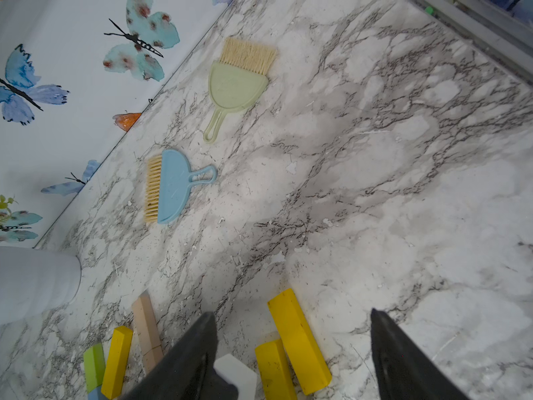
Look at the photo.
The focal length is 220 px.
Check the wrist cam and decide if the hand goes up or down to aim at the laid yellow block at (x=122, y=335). Down
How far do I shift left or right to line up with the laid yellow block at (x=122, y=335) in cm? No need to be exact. Left by 26 centimetres
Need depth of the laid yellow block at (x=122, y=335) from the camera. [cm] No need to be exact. Around 35 centimetres
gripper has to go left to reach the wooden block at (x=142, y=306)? Yep
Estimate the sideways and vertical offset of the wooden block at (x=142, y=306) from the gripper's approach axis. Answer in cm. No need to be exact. Left by 23 centimetres, down by 21 centimetres
